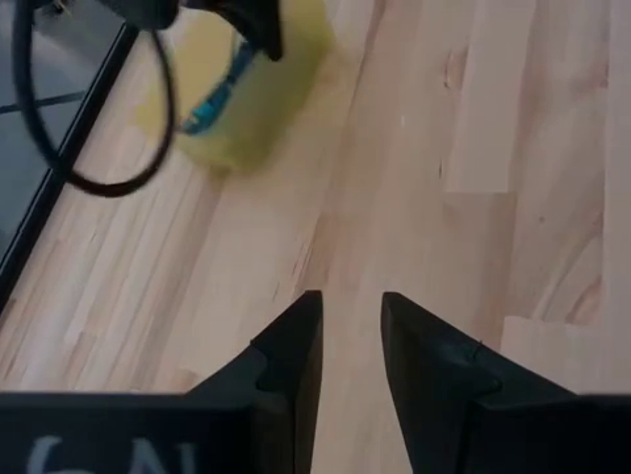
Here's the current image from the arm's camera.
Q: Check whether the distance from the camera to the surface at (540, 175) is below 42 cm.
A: Yep
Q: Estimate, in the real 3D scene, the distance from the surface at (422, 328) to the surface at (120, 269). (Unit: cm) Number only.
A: 40.3
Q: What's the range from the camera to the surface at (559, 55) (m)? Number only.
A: 0.302
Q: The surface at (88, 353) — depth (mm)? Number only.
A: 393
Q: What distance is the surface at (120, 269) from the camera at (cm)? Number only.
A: 42.2
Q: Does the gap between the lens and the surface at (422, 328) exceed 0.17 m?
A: Nope
